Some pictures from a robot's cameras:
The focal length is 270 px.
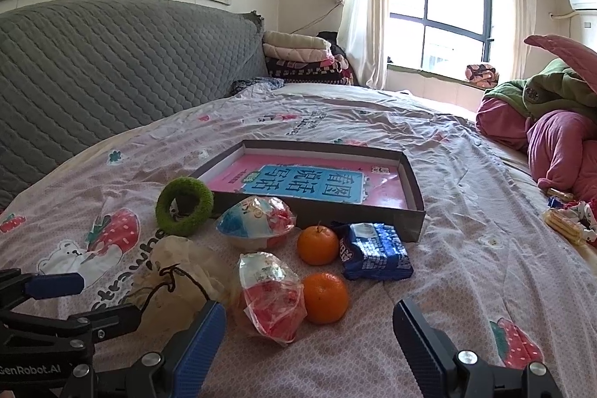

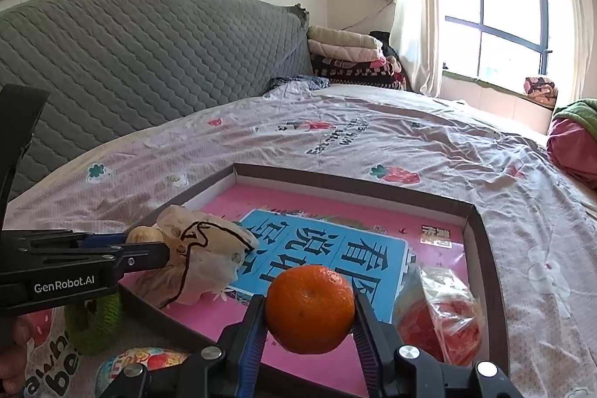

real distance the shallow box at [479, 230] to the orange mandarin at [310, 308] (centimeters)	20
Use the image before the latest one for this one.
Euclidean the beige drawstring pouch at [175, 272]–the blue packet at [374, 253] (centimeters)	15
